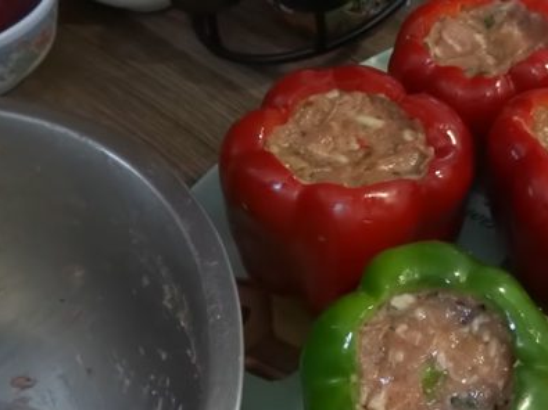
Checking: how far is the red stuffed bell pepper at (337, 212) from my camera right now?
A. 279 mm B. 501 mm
B. 501 mm
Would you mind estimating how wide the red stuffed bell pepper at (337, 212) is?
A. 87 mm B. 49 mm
A. 87 mm
